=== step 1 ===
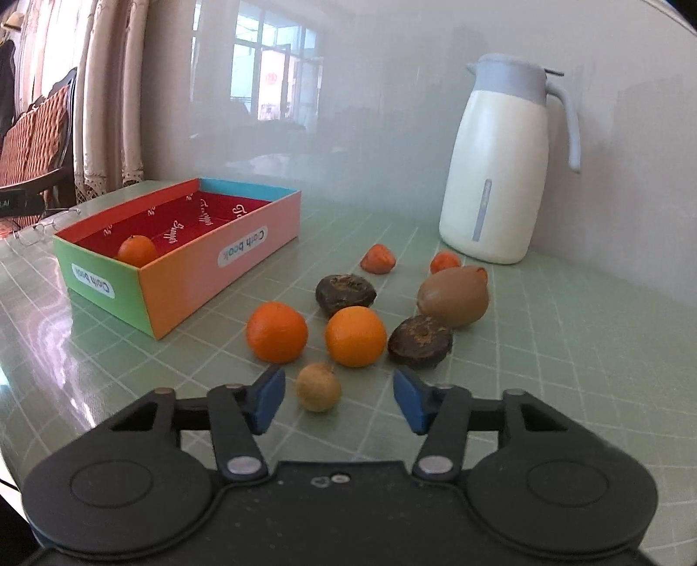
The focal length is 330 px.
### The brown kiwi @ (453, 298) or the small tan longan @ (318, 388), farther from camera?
Depth comparison of the brown kiwi @ (453, 298) and the small tan longan @ (318, 388): the farther is the brown kiwi.

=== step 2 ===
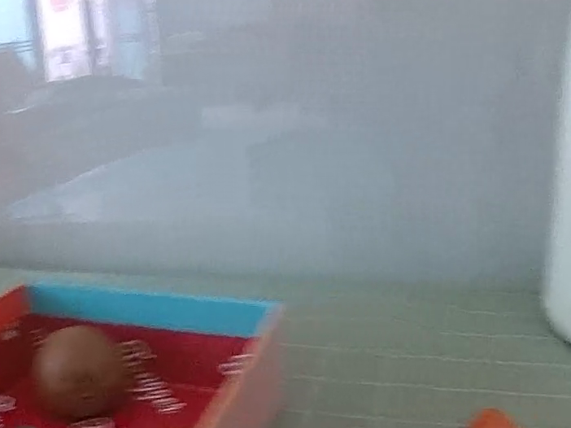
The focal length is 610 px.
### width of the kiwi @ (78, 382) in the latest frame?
Measured across, the kiwi @ (78, 382) in the latest frame comes to 5 cm.

